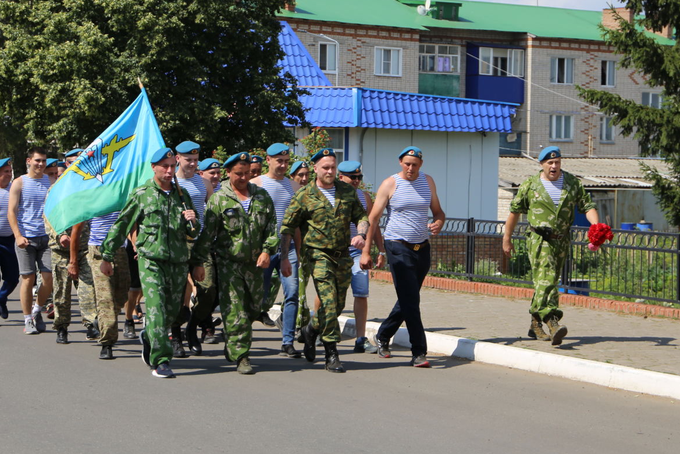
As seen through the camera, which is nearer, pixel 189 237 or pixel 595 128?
pixel 189 237

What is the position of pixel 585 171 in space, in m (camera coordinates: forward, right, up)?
(48.91, 10.75, 2.43)

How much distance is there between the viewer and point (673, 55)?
58.9 feet

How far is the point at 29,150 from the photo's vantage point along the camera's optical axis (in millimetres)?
12210

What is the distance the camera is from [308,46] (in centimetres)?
5261

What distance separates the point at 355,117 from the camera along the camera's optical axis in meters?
28.9

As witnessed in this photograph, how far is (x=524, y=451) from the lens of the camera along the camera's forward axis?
22.1 ft

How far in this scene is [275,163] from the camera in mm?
10654

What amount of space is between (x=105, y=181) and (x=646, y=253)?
6902mm

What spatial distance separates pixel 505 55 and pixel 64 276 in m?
49.6

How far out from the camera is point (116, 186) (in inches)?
407

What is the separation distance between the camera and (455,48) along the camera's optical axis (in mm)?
56588

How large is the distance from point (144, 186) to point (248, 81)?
19538mm

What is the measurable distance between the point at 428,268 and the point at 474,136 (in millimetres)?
22409

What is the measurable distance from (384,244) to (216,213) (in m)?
1.63

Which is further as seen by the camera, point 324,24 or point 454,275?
point 324,24

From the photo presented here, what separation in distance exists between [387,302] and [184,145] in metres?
4.90

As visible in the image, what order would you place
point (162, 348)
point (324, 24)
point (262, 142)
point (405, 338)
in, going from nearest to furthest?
point (162, 348) < point (405, 338) < point (262, 142) < point (324, 24)

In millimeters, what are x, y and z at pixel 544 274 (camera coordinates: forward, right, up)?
(10651, 1951, -452)

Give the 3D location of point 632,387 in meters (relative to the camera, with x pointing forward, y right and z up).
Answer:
(8.98, 2.35, -1.29)

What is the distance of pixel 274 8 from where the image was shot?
2895 cm

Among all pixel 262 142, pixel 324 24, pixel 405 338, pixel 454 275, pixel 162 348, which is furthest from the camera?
pixel 324 24

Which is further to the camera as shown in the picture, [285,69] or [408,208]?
[285,69]
